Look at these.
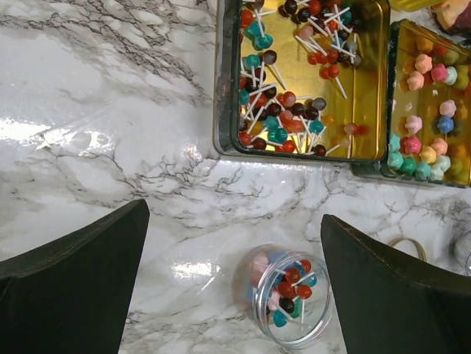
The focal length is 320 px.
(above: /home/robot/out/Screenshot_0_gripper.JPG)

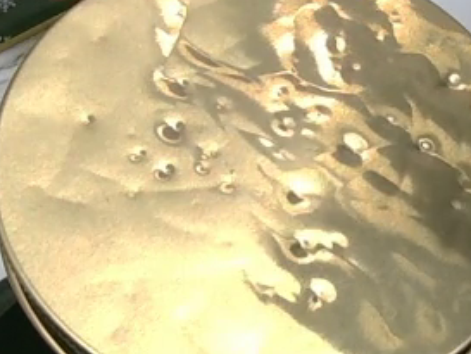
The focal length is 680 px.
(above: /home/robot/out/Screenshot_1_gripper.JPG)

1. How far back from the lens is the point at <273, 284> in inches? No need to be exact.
Around 3 in.
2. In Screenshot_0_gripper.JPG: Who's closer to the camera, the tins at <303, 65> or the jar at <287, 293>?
The jar is closest.
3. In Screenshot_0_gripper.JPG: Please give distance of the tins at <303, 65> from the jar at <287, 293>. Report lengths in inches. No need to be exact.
Roughly 9 in.
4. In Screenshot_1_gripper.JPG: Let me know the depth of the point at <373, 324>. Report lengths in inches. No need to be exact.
About 3 in from the camera.
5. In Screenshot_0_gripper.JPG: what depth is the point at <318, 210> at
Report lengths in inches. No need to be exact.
14 in or so.
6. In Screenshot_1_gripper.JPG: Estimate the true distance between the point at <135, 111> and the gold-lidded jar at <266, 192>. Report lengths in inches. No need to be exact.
Around 1 in, point to point.
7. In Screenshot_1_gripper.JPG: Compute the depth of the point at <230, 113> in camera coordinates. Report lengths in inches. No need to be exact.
Close to 4 in.
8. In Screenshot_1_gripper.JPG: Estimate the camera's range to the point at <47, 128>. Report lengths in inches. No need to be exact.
The point at <47, 128> sits about 4 in away.
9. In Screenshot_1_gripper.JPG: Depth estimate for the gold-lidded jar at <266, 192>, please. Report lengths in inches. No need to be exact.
The depth is 4 in.
